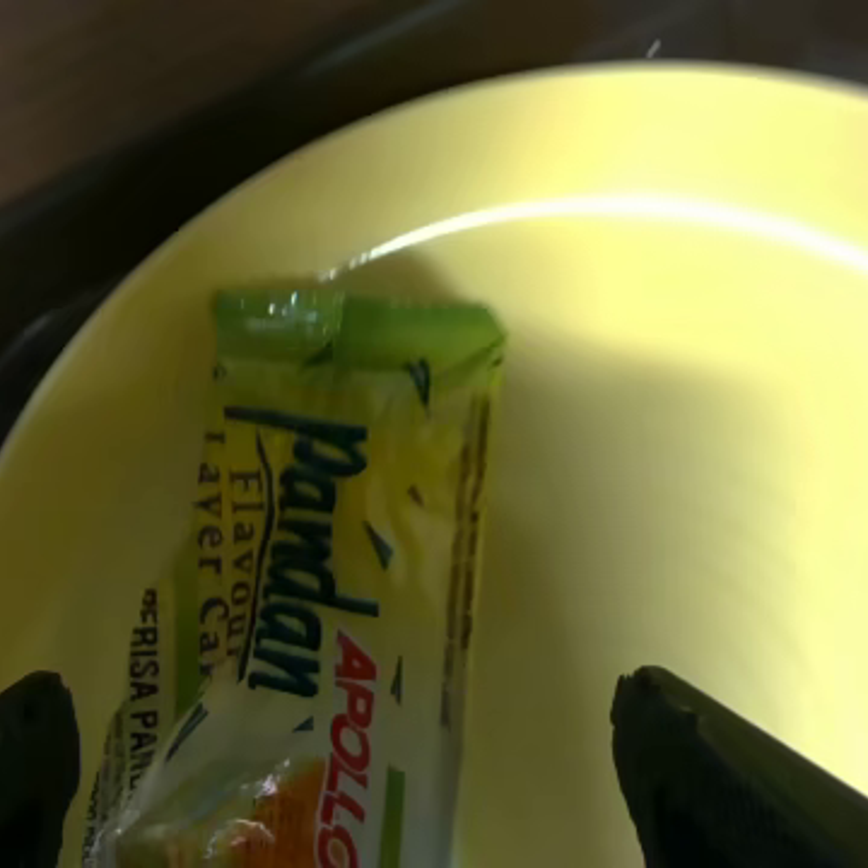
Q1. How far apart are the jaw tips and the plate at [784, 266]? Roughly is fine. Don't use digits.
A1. Eighty-seven millimetres.

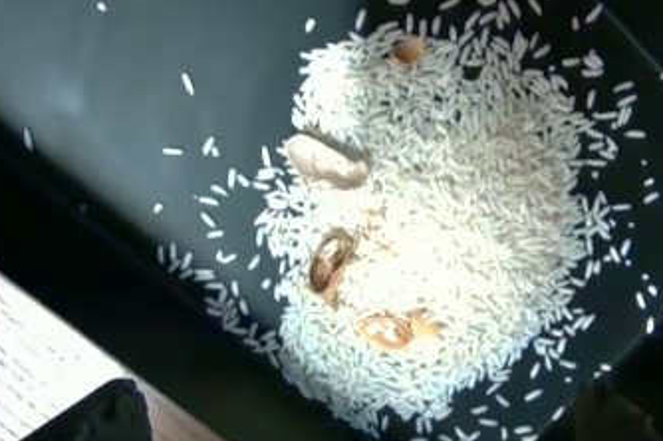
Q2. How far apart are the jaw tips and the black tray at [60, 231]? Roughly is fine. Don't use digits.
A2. One hundred forty-seven millimetres.

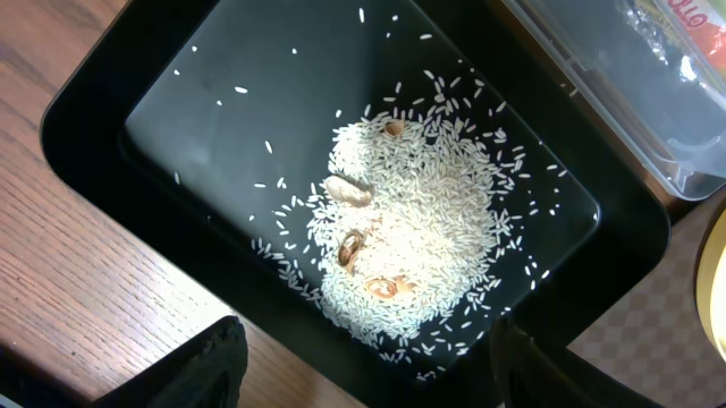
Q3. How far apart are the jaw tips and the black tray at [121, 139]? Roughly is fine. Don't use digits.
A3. One hundred eighty-two millimetres.

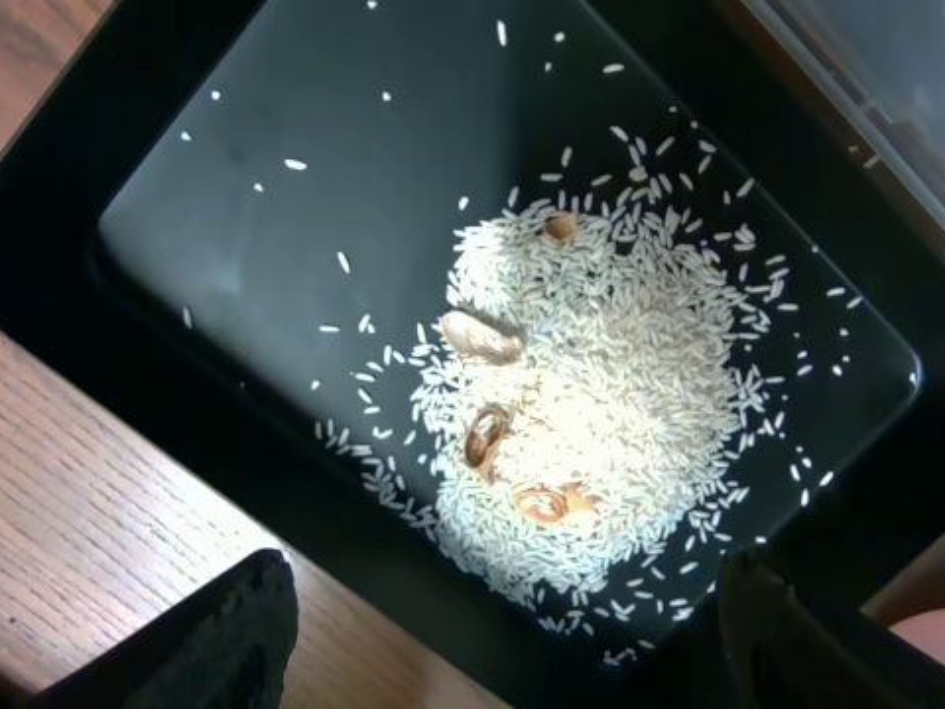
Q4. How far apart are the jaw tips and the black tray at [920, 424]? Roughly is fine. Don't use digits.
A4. One hundred ninety-seven millimetres.

